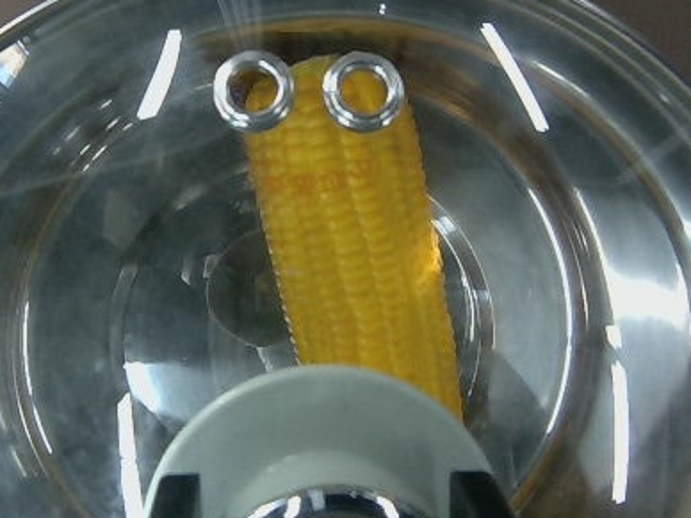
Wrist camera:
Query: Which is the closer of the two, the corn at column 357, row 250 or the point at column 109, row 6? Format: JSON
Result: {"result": "point at column 109, row 6"}
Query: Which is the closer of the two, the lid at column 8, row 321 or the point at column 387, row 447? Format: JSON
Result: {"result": "point at column 387, row 447"}
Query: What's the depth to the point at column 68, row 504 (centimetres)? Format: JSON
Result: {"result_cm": 27.1}
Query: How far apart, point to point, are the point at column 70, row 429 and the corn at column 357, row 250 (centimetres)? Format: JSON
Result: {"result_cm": 12.5}
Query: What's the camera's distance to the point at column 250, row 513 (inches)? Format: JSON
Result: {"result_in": 5.7}
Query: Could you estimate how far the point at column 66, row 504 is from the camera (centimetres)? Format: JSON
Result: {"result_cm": 27.0}
